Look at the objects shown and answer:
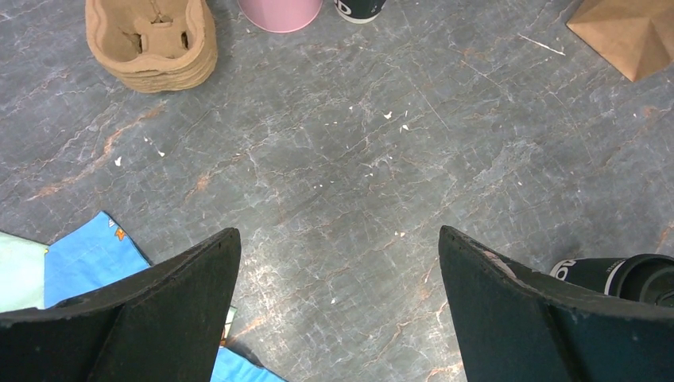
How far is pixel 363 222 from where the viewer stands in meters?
0.403

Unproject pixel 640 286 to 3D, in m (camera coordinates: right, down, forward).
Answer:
(0.262, 0.083, 0.299)

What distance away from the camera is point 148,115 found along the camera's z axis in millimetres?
394

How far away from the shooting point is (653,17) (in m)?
0.399

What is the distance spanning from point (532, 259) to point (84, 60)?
0.581 metres

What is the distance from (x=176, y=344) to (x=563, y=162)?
48.0cm

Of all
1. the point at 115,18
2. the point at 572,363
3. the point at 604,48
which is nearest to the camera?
the point at 572,363

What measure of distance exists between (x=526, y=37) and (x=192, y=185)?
46.1 cm

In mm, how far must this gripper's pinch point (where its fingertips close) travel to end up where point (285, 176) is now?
262

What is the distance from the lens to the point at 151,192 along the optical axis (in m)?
0.385

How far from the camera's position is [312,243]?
395 mm

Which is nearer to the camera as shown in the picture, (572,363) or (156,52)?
(572,363)

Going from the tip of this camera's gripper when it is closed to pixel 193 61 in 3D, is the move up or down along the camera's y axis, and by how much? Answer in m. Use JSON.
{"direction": "up", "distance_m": 0.142}

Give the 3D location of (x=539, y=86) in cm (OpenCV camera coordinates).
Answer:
(25.5, -13.7, 44.2)

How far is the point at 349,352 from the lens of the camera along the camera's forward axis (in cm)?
38.6

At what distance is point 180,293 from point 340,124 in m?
0.340

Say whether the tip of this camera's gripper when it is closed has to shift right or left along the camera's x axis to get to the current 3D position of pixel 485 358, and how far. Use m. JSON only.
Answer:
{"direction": "right", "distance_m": 0.044}

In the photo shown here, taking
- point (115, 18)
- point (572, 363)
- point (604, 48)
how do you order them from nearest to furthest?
1. point (572, 363)
2. point (115, 18)
3. point (604, 48)

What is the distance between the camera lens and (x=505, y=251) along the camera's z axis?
415mm

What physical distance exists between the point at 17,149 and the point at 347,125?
14.55 inches

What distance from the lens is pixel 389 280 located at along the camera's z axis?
0.399 metres

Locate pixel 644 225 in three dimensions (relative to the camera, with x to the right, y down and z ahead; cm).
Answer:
(38.6, 4.3, 43.5)

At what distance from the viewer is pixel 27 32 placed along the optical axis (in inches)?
15.43

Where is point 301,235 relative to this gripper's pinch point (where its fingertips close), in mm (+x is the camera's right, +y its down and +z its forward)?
(-45, 32, 246)

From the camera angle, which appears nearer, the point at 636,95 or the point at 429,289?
the point at 429,289

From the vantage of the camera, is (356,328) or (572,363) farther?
(356,328)

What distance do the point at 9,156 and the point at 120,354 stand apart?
1.482 ft
